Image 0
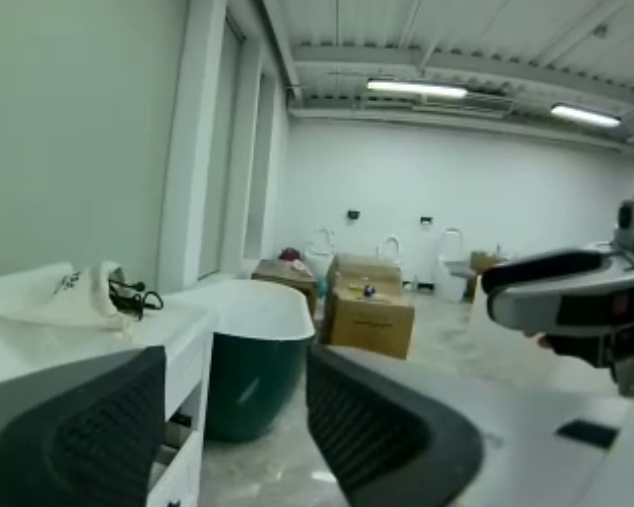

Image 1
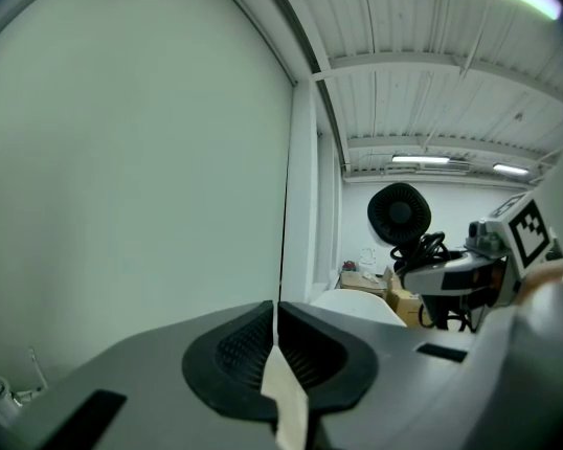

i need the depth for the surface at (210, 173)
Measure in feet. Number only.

1.8

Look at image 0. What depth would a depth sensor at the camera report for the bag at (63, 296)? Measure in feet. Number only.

1.7

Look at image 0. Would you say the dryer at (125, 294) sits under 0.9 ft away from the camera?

no

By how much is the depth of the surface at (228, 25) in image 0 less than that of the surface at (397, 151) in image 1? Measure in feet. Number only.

2.4

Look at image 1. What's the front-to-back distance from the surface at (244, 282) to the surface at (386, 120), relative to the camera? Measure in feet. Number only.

4.4

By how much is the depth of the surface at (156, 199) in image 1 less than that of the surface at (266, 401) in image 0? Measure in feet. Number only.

2.7

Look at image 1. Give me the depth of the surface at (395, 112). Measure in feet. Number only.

6.1

